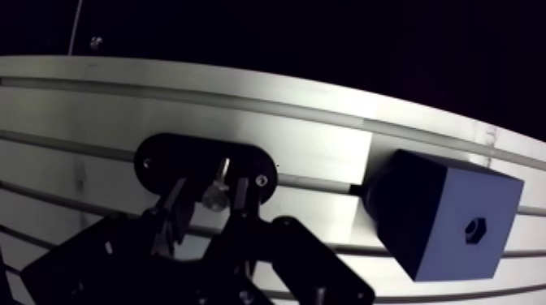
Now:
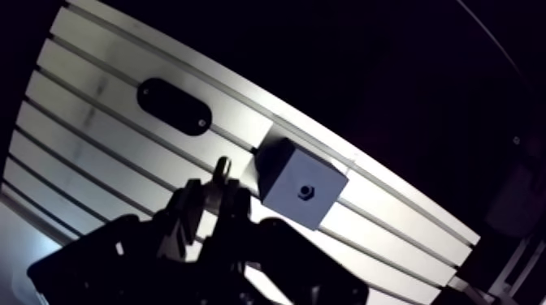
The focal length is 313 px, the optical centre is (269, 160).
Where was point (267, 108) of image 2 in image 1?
[353, 113]
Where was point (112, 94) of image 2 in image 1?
[100, 185]
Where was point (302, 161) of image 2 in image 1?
[461, 183]
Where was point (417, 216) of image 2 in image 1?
out of view
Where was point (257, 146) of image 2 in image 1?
[360, 181]
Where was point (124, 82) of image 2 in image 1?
[111, 159]
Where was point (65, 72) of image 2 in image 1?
[27, 175]
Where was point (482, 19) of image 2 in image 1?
out of view
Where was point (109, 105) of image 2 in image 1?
[102, 203]
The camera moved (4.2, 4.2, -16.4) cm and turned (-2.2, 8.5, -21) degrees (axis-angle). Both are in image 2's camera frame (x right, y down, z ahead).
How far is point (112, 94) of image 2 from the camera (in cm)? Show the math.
In image 1: (100, 185)
Lens distortion: too large to triangulate
Estimated depth ≈ 36.4 cm
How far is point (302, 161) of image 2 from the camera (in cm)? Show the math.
In image 1: (461, 183)
Lens distortion: too large to triangulate
Estimated depth ≈ 33.7 cm
